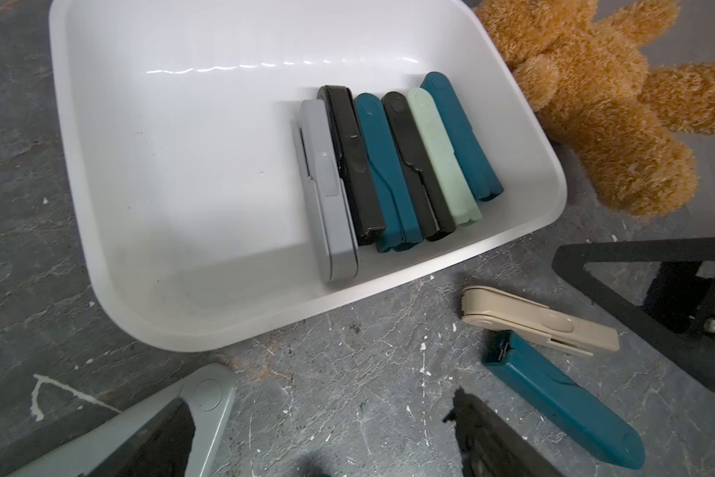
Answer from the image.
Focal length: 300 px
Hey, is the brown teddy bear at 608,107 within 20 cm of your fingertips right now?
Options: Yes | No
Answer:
No
